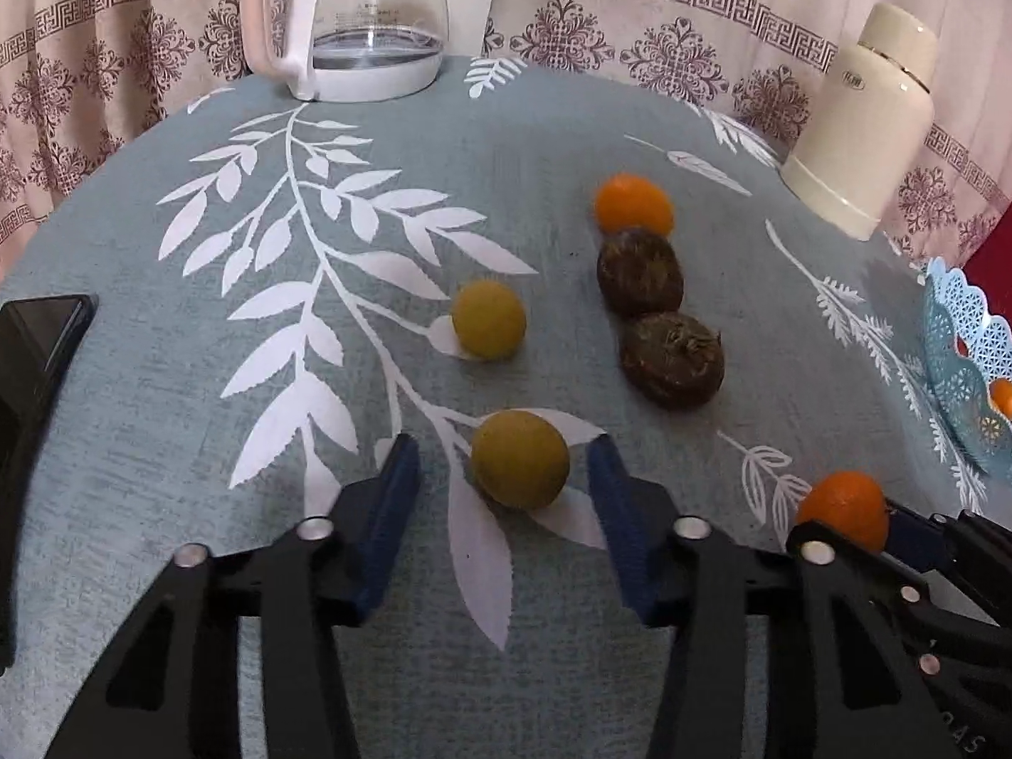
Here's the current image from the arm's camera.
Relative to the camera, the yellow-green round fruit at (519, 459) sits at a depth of 0.111 m.
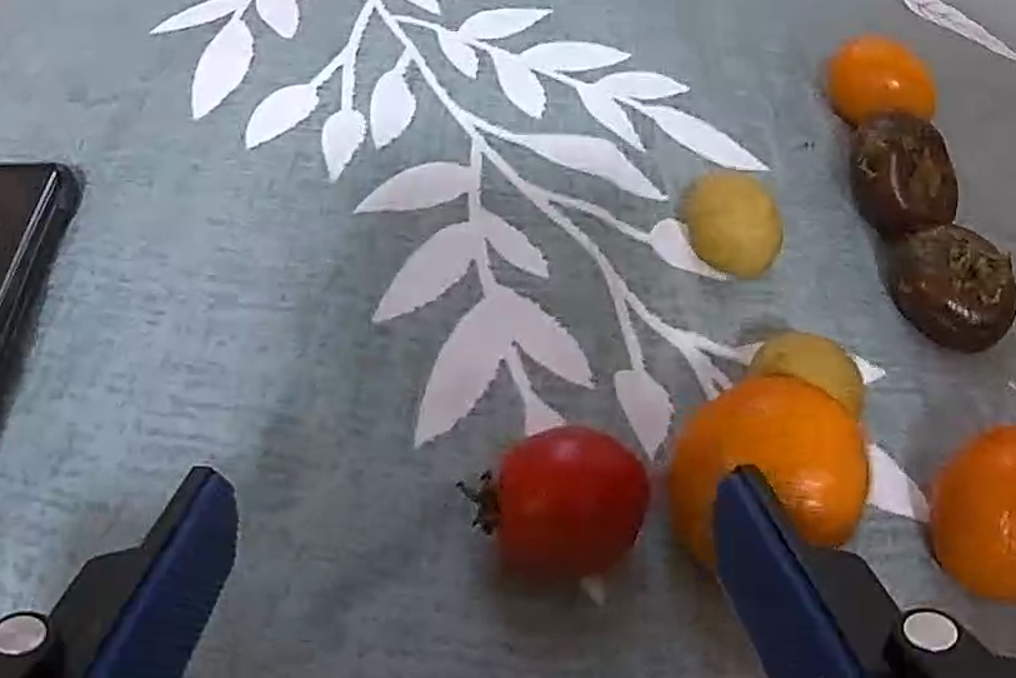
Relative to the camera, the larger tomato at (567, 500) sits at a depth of 0.126 m.
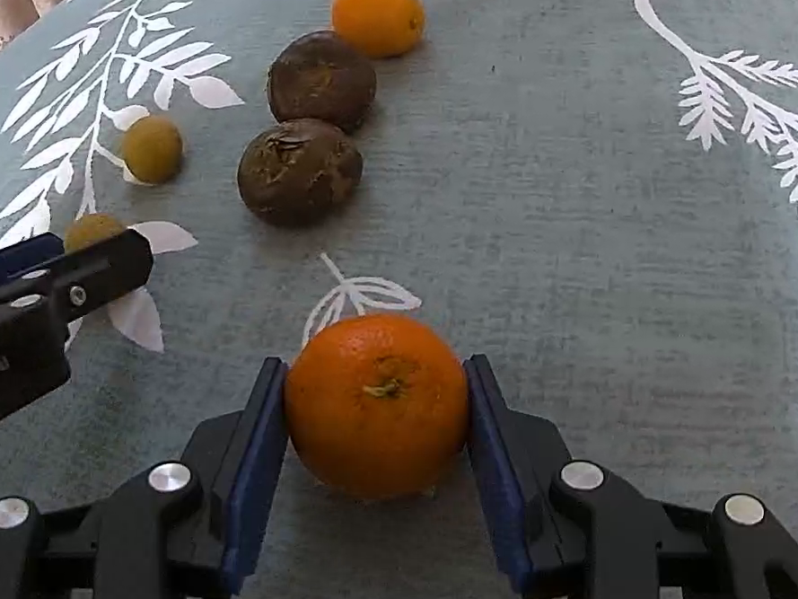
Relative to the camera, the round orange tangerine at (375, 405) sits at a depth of 0.097 m.
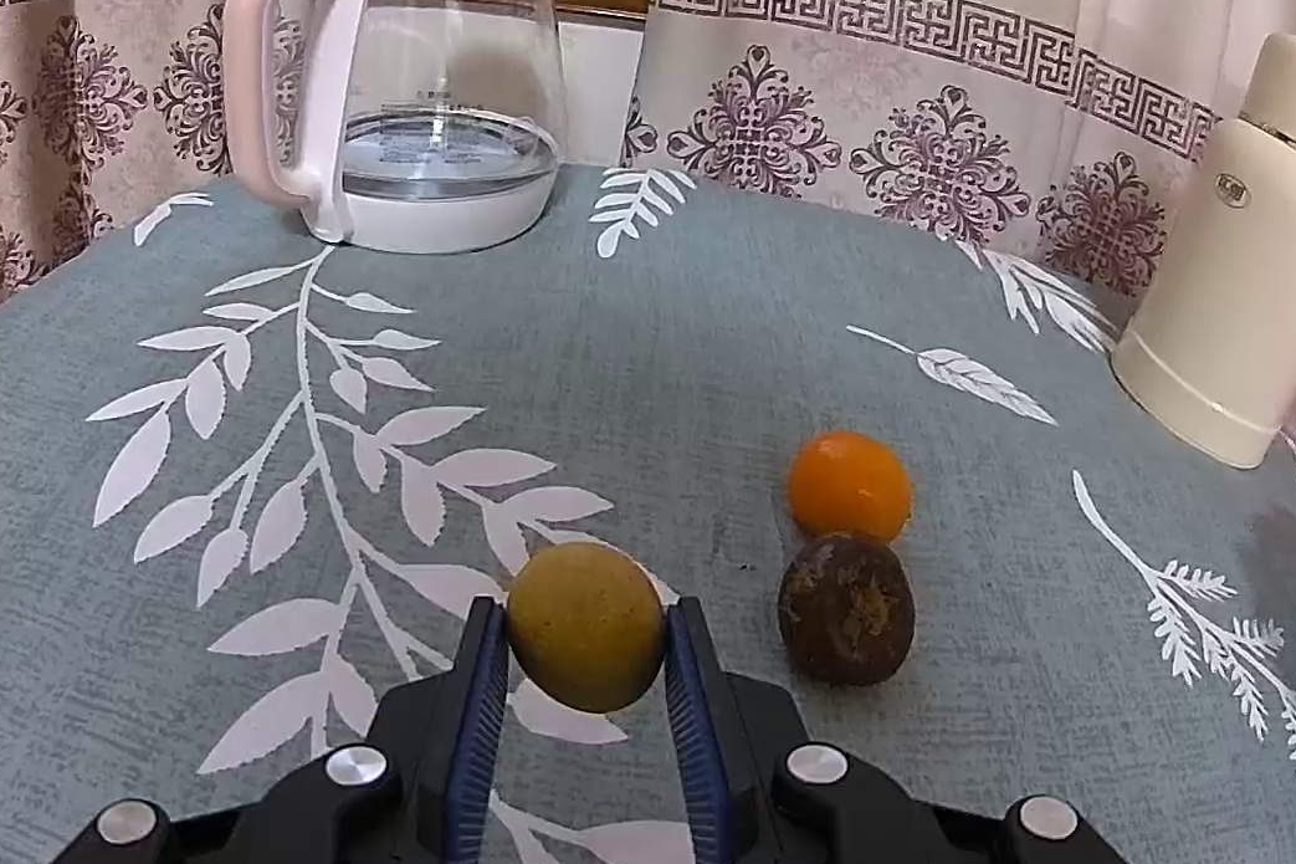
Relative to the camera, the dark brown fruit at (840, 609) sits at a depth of 0.188 m.
